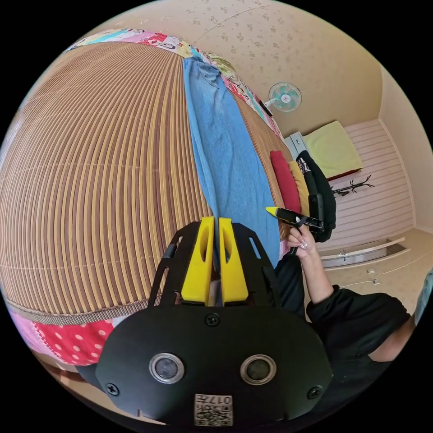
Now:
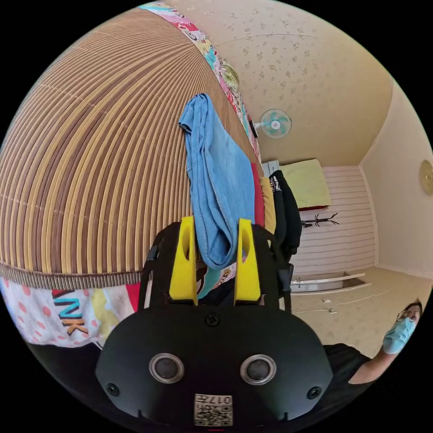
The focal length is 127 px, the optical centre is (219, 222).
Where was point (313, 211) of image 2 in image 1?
[347, 177]
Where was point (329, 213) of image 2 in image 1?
[363, 176]
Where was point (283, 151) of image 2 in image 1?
[302, 120]
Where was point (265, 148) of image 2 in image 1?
[283, 124]
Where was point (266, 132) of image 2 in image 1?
[279, 108]
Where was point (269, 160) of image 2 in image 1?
[291, 133]
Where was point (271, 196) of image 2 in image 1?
[302, 179]
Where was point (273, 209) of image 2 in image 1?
[306, 191]
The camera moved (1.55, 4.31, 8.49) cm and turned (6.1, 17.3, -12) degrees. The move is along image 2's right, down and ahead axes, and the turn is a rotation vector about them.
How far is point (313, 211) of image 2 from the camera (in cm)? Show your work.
Match in image 1: (347, 177)
Lens distortion: too large to triangulate
Depth by eye ≈ 239.7 cm
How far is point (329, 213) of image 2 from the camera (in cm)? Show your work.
Match in image 1: (363, 176)
Lens distortion: too large to triangulate
Depth by eye ≈ 224.2 cm
